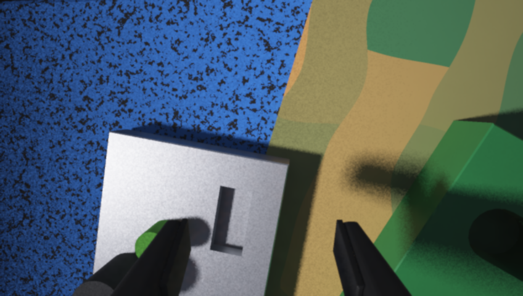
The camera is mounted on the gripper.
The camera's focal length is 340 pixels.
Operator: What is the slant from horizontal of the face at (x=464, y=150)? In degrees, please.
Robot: 90 deg
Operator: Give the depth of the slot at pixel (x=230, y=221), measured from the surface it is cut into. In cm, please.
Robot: 0.6 cm
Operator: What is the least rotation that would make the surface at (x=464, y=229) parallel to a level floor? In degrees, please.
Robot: 0 deg
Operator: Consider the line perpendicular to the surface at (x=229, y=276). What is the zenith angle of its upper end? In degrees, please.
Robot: 0 deg
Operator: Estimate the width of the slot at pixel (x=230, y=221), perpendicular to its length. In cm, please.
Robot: 1.3 cm
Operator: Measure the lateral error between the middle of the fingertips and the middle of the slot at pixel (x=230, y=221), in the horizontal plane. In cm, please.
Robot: 1.9 cm
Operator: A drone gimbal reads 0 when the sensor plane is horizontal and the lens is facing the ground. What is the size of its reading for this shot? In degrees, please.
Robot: 8 deg
